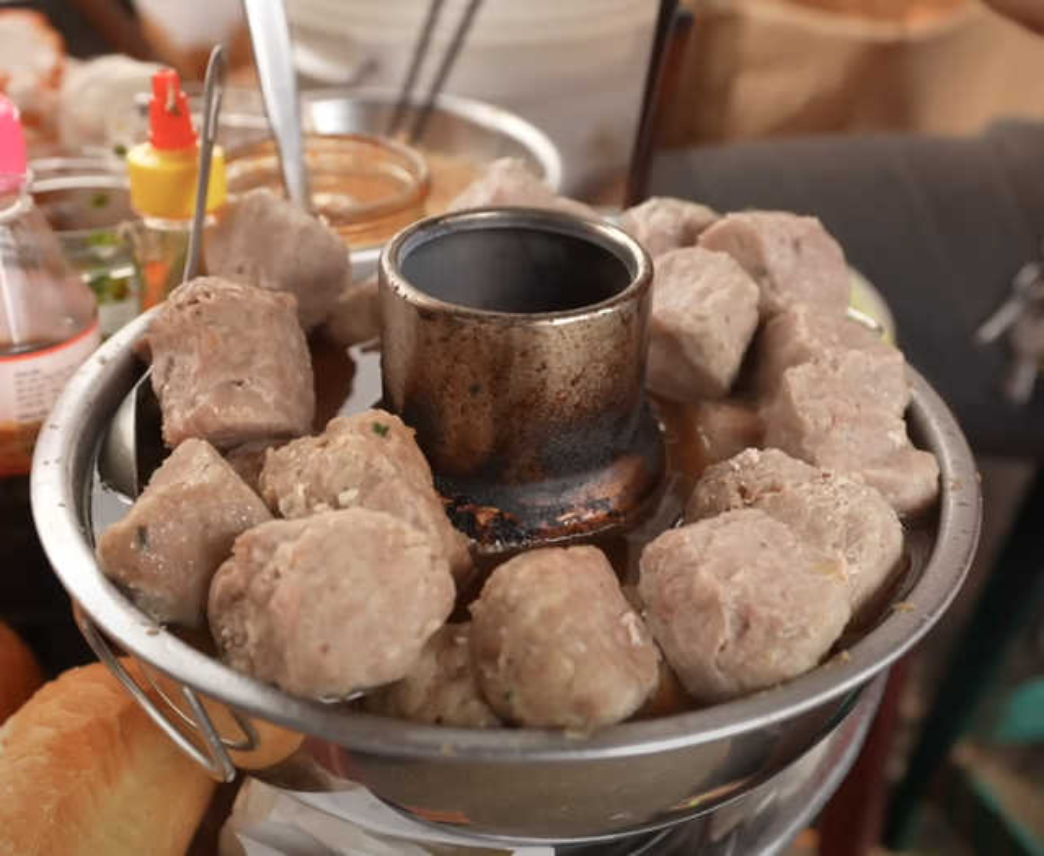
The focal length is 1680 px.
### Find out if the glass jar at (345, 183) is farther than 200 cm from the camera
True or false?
false

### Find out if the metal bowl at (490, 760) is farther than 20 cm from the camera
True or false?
true

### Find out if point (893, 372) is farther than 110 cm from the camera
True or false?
false

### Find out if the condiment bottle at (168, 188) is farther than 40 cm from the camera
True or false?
true

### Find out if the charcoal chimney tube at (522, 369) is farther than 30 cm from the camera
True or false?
true

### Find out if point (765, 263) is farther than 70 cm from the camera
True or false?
false

